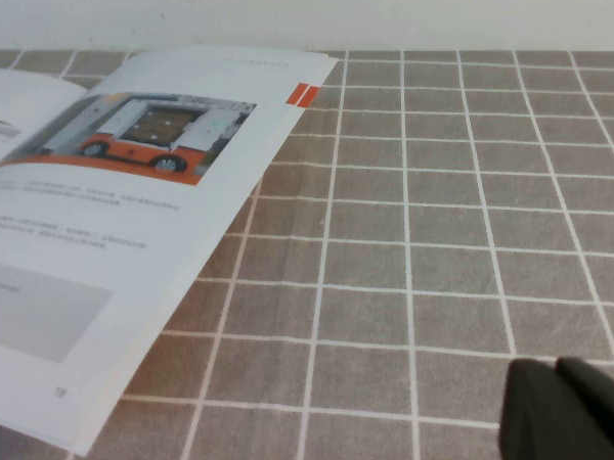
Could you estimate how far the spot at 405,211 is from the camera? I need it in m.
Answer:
0.391 m
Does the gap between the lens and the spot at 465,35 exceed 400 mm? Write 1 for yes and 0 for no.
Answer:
1
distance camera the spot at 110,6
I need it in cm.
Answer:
55.6 cm
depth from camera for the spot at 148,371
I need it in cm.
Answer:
29.9 cm
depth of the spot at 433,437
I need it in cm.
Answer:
27.2 cm
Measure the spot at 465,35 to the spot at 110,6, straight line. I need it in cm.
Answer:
31.4 cm
